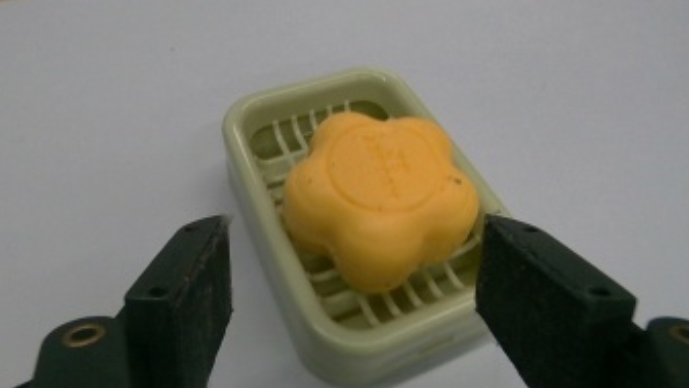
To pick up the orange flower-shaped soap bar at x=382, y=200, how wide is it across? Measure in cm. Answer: My estimate is 6.3 cm.
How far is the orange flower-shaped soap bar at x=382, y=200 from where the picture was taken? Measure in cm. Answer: The camera is 14.7 cm from the orange flower-shaped soap bar at x=382, y=200.
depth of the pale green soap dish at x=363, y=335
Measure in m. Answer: I'd estimate 0.134 m.
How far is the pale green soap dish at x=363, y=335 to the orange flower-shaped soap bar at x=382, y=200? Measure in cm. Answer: Straight line: 4.4 cm.
